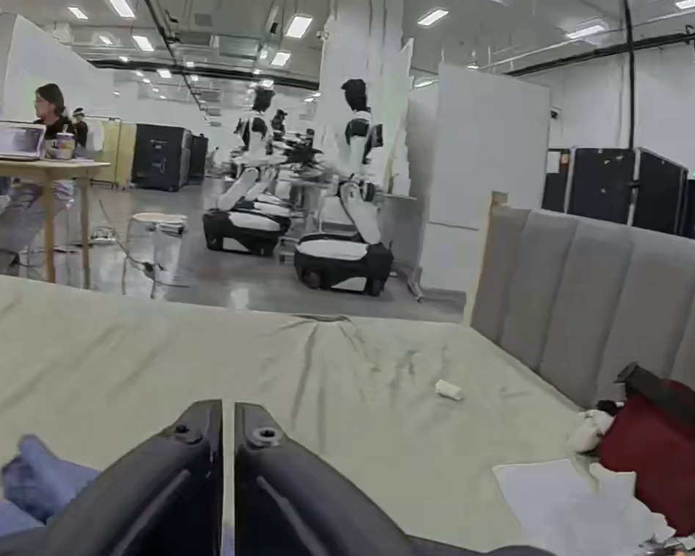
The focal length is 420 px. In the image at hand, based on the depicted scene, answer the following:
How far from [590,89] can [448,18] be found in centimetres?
308.9

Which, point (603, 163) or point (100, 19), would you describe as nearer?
point (603, 163)

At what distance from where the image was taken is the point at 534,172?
10.147ft

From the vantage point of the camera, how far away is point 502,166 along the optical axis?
3052mm

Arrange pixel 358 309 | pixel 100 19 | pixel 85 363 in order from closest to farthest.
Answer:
pixel 85 363 → pixel 358 309 → pixel 100 19

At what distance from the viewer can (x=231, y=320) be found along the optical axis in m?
0.93

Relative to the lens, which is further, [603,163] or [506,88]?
[603,163]

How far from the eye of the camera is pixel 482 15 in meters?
7.07

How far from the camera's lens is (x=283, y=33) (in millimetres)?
6858

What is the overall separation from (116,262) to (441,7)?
7.46 meters

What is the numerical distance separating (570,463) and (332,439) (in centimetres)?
37.5

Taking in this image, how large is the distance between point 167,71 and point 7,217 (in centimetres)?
645.2

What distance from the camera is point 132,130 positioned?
670.0cm

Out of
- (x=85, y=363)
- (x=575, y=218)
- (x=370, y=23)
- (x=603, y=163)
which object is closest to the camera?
(x=85, y=363)

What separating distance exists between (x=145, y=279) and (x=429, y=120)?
95.11 inches

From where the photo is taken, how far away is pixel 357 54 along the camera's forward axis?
539.5cm

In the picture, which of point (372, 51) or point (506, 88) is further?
point (372, 51)

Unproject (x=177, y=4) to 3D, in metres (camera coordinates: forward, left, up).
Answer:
(6.758, 3.212, 5.600)

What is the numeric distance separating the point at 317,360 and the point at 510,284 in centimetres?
52.2

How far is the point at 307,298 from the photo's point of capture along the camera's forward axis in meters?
2.77

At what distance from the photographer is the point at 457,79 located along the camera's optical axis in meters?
2.85

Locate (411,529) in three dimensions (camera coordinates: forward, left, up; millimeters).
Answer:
(428, -87, -282)

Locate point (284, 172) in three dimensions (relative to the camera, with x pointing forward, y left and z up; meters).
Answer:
(3.780, 0.573, 0.980)
